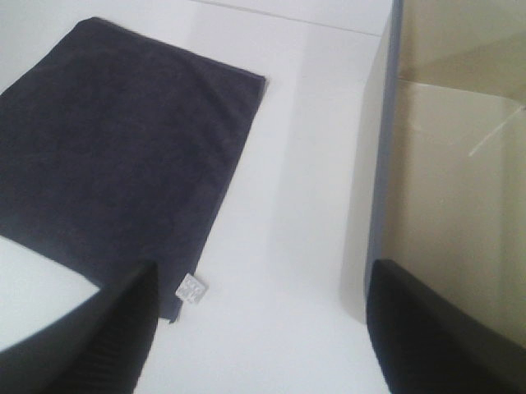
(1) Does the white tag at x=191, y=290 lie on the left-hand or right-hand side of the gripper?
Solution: left
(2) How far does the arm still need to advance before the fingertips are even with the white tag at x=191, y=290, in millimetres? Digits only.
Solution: 300
